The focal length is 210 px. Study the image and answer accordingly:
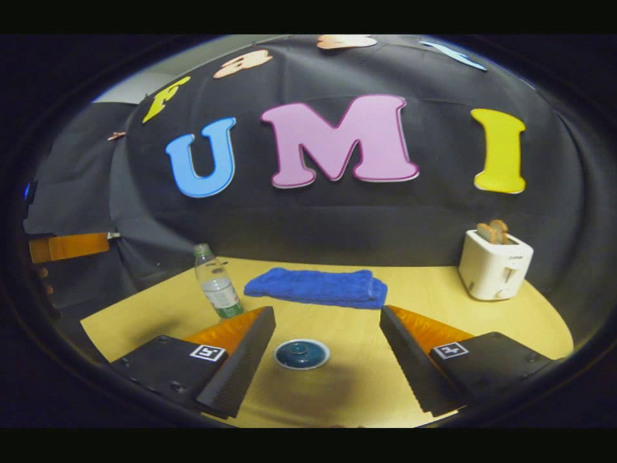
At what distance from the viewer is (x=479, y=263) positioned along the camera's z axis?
0.331 m

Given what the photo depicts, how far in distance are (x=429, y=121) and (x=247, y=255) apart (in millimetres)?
731

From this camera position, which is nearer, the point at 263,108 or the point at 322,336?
the point at 322,336

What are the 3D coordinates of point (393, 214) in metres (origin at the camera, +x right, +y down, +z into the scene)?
(0.216, -0.051, 0.493)

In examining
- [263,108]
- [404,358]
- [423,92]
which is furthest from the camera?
[263,108]

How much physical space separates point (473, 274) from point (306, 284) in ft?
1.371

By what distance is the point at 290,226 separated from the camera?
1.958 feet

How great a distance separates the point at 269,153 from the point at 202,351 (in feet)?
1.770

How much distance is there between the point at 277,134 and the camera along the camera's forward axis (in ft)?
1.597

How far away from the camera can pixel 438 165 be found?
39.9 centimetres

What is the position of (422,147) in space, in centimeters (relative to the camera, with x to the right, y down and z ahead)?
(26.4, -22.9, 39.4)

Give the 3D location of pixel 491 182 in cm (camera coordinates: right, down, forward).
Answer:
(46.3, -14.9, 35.4)

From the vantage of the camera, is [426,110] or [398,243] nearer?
[426,110]

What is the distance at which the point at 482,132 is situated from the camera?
31.2cm

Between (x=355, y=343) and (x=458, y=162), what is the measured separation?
20.02 inches

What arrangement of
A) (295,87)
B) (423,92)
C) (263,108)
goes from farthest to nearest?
(263,108)
(295,87)
(423,92)

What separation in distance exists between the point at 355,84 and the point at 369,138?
175 millimetres

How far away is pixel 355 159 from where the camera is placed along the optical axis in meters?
0.461

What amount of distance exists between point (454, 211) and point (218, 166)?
27.21 inches

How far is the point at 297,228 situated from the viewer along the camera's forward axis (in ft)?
1.952

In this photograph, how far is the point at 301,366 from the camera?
9.79 inches

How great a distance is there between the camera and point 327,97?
16.26 inches
